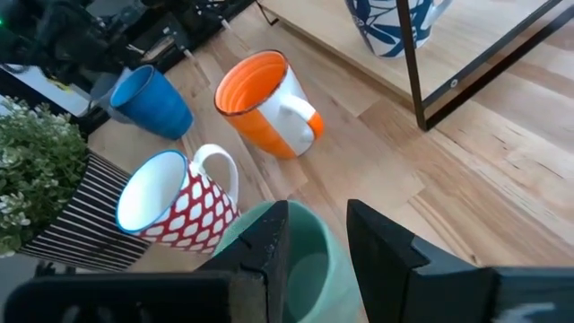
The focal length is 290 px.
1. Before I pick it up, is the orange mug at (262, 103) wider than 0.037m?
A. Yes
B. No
A
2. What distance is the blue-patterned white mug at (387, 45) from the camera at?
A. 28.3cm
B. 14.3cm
A
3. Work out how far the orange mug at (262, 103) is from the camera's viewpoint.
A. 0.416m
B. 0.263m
B
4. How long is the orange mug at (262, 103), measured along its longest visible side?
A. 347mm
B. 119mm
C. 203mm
B
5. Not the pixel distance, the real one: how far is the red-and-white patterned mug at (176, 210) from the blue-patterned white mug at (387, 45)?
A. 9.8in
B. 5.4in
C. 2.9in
A
